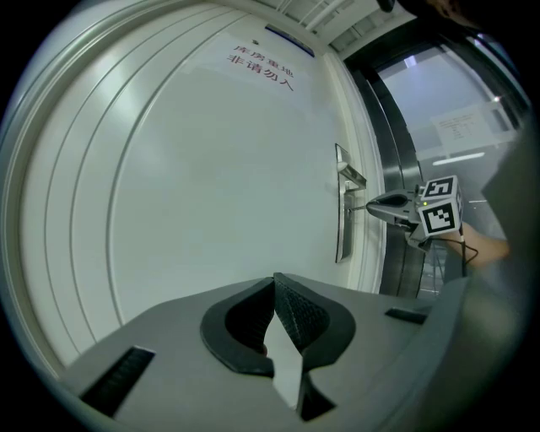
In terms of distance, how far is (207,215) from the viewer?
6.26 inches

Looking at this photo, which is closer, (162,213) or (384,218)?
(162,213)

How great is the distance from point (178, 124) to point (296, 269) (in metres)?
0.31

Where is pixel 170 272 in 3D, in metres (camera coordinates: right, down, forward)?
(-0.132, 0.074, 0.129)

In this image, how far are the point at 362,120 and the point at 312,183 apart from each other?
0.44 meters

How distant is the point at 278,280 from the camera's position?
0.311 feet

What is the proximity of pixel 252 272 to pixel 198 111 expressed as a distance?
0.888 feet

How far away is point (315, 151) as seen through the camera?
27.5cm

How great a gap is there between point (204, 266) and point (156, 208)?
97mm

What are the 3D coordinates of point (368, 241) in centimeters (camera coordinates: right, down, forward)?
(28.7, 8.1, 32.4)

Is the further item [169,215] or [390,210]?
[390,210]

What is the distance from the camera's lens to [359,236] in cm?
32.6

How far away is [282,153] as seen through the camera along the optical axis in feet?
0.74

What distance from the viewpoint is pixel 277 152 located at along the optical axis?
8.69 inches

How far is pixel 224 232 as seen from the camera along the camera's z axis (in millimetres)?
169

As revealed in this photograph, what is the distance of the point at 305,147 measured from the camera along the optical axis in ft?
0.85
